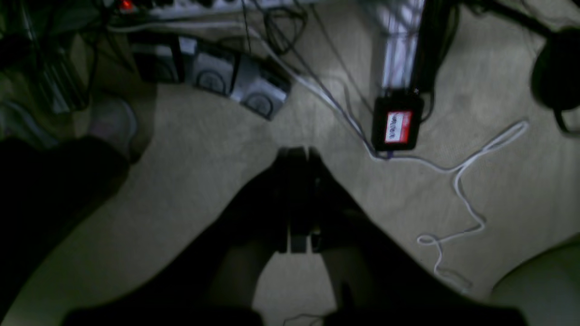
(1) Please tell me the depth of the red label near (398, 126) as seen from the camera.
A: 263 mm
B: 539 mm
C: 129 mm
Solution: B: 539 mm
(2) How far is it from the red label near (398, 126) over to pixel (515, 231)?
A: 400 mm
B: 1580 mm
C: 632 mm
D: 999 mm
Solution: C: 632 mm
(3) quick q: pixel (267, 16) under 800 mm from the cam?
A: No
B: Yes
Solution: B: Yes
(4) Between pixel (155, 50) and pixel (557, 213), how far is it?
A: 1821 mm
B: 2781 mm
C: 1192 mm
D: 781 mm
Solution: C: 1192 mm
